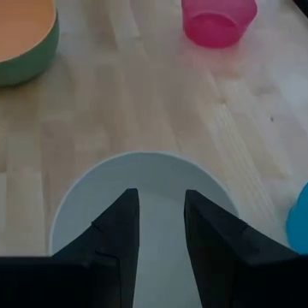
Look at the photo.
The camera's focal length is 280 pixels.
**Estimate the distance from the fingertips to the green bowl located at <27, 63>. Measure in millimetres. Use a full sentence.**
Right now, the green bowl located at <27, 63> is 334 mm from the gripper tips.

